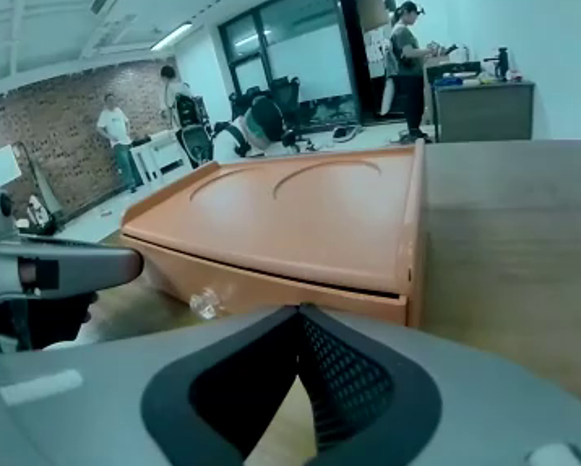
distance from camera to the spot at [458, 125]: 0.99 m.
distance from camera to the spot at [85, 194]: 3.68 m.
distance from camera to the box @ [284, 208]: 0.16 m.
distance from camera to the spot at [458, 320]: 0.14 m.
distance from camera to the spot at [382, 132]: 3.01 m.
